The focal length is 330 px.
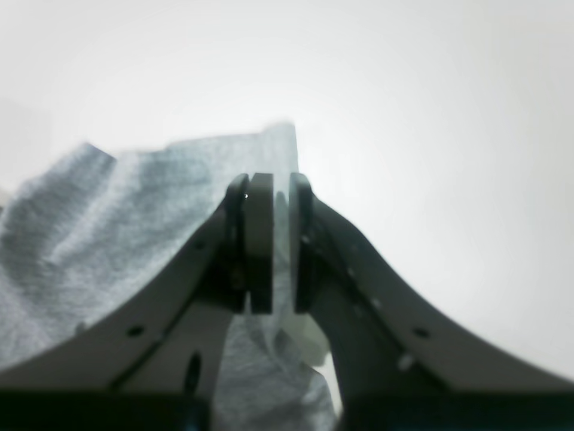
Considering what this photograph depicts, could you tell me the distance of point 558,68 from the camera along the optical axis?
0.604ft

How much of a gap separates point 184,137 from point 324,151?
0.076 metres

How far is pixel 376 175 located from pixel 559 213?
0.363ft

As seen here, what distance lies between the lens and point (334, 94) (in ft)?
0.585

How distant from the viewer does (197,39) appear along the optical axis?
0.176 metres

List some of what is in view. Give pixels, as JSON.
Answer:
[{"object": "shirt", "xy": [83, 240]}]

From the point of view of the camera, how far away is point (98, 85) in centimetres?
17.6

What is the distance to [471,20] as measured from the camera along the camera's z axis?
7.12 inches

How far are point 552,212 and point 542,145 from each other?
3.9 centimetres

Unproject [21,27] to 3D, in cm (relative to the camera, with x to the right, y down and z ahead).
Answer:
(-13.7, -9.7, 17.2)

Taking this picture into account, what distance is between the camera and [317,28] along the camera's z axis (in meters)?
0.177

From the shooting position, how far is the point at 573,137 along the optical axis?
0.606ft

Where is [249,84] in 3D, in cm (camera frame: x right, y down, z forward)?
(-2.0, -7.1, 17.8)

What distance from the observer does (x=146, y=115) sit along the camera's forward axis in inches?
7.01

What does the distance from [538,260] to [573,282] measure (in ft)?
0.085
